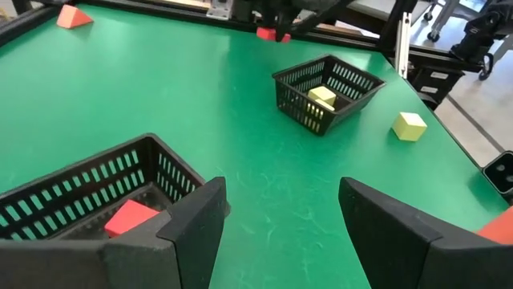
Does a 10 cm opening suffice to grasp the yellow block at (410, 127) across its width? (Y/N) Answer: Y
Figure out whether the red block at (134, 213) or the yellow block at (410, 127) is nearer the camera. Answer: The red block
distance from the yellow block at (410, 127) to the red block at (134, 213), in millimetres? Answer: Approx. 372 mm
